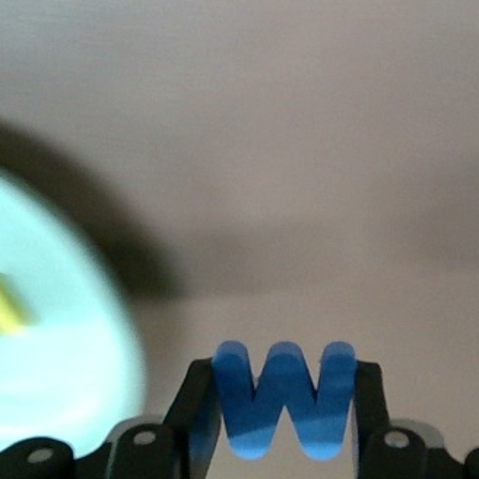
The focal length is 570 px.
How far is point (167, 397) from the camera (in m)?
0.284
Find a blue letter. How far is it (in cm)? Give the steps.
Pixel: (251, 409)
Edge pixels: (221, 400), (349, 400)
Apparent size = 349 - 221 = 128 px
True size ~ 3.3 cm
Depth = focal length * true size / apparent size = 570 * 3.3 / 128 = 14.7 cm
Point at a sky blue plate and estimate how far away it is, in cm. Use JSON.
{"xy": [63, 376], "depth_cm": 27.5}
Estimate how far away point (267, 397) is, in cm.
14.3
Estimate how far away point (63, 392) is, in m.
0.279
